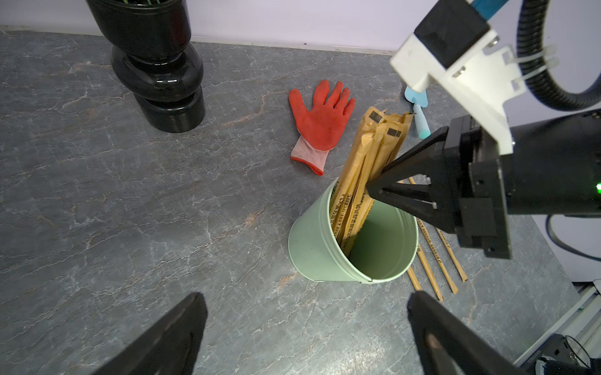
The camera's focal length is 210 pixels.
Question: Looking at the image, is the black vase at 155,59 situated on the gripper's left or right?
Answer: The answer is left.

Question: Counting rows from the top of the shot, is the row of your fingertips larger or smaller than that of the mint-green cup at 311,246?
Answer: The row number is larger for the fingertips.

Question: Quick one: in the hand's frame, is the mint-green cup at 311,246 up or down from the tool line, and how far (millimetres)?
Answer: It's 72 mm down.

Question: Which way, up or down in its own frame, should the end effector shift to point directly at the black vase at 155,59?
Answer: Go up.

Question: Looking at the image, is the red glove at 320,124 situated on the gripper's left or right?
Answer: The answer is right.

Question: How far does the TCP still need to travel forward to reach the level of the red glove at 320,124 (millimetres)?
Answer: Approx. 370 mm.

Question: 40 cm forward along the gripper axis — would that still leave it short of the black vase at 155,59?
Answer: no

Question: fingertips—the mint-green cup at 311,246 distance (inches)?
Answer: approx 5.3 in

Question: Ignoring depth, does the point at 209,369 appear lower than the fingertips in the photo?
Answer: Yes.

